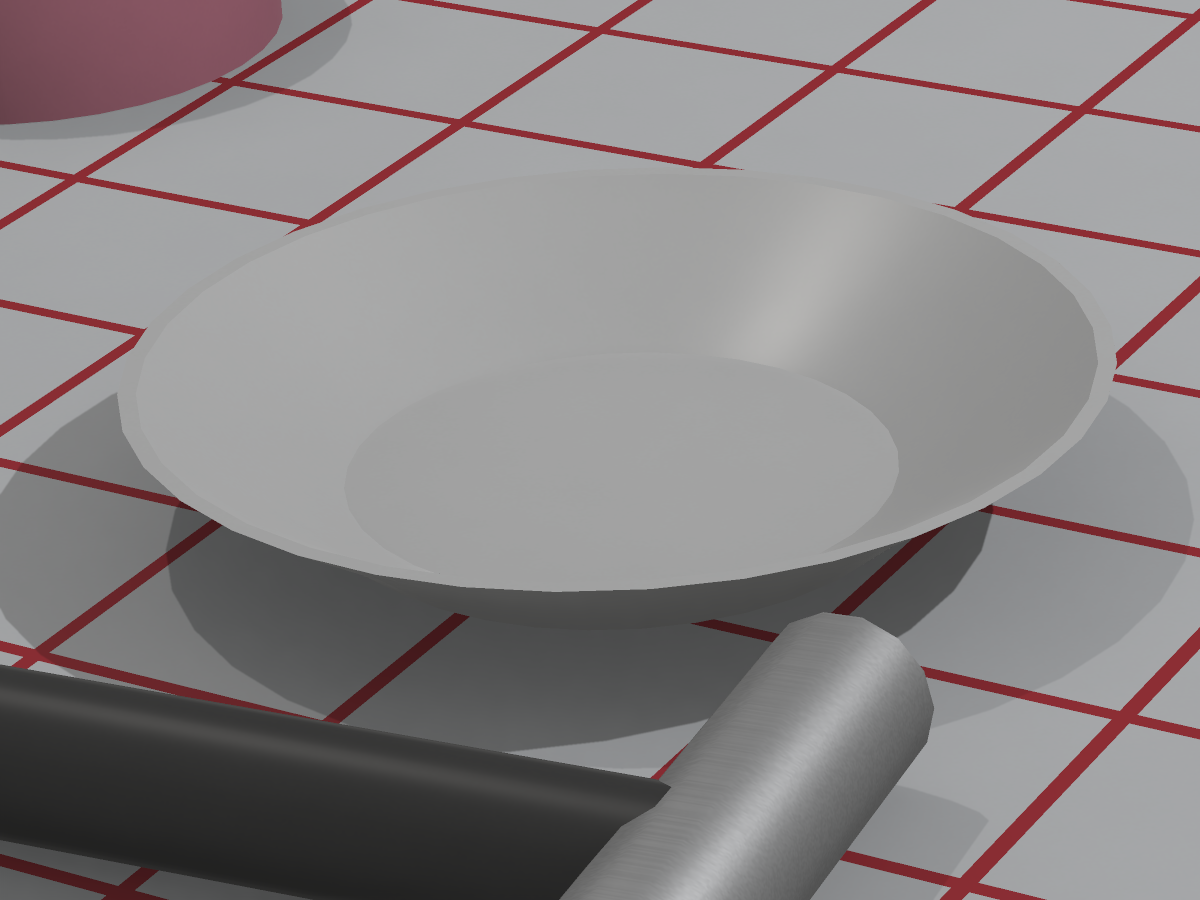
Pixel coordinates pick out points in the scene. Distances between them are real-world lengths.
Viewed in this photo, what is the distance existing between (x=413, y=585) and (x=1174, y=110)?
0.851ft

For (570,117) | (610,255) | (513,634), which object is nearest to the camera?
(513,634)

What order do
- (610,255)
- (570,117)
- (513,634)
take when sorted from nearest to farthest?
(513,634) → (610,255) → (570,117)

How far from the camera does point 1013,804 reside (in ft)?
2.351

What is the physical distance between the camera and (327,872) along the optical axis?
2.252 feet

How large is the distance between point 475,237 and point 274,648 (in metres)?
0.120

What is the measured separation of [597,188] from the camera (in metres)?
0.872

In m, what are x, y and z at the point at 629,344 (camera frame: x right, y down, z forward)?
(0.005, -0.018, 0.854)

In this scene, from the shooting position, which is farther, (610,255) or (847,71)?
(847,71)

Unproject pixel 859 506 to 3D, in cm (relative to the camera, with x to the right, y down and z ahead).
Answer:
(4.2, 0.9, 79.6)

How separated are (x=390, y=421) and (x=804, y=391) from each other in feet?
0.229

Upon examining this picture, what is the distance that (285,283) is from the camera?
84.7 centimetres

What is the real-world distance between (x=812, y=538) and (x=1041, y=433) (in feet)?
0.131

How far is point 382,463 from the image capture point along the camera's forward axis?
0.818 meters

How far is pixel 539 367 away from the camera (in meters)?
0.849

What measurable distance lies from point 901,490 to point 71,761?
0.162 m

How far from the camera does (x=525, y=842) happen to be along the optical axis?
26.49 inches

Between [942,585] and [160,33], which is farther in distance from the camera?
[160,33]

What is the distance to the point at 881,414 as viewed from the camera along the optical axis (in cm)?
82.5

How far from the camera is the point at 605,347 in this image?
854 mm

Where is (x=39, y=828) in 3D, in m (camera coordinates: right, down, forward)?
(-0.080, 0.054, 0.705)

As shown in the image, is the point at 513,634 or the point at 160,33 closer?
the point at 513,634

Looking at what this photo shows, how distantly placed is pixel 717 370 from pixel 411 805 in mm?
182
